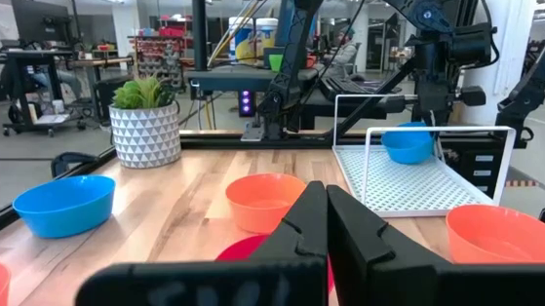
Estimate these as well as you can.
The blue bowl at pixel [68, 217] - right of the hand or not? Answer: no
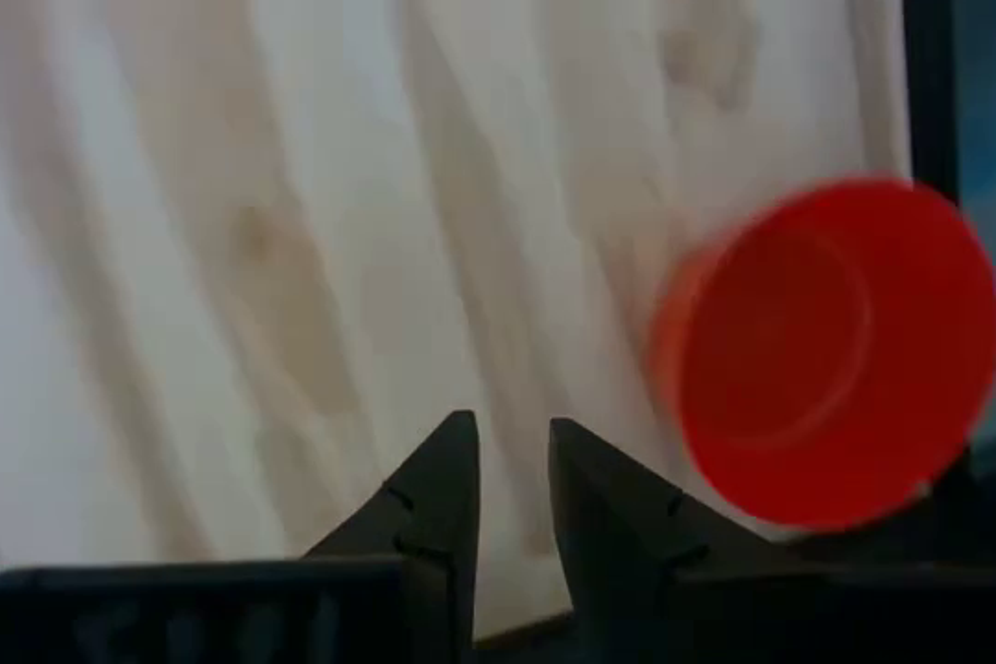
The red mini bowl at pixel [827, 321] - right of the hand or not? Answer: yes
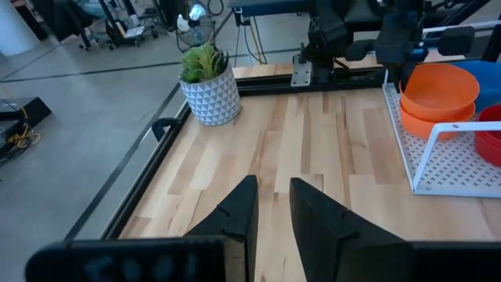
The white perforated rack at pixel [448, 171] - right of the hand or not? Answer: yes
